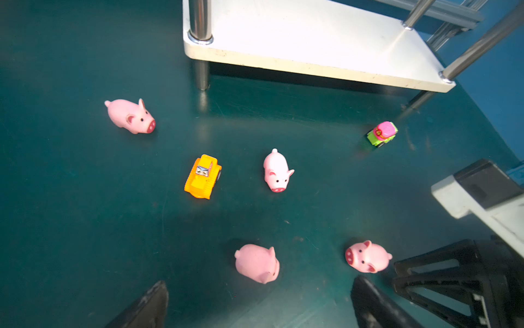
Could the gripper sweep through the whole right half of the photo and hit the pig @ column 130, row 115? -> no
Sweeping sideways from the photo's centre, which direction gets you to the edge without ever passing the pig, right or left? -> right
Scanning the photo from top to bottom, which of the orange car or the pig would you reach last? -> the orange car
